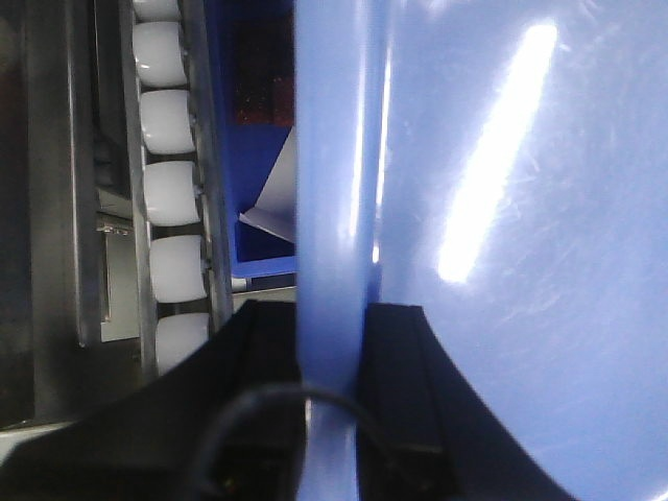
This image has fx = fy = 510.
### Which one is more in the foreground, the white rollers seen at [169, 192] or the blue tray seen at [522, 262]? Answer in a sentence.
The nearer one is the blue tray.

### Now find how far pixel [348, 389] is from the blue tray seen at [522, 262]. Tell me briefly.
0.078 m

### What's the range from the camera to pixel [139, 396]? Tell me briefly.
0.073 m, roughly.

### Say the depth of pixel [419, 234]. Tell me briefly.
Roughly 0.143 m from the viewpoint.

### Which object, pixel [589, 291] or pixel [439, 30], has more distance to the camera? Answer in a sentence.
The farther one is pixel [589, 291].

### How far is it from the white rollers seen at [169, 192] over to pixel [439, 30]? Tell me briefly.
Around 0.162 m.

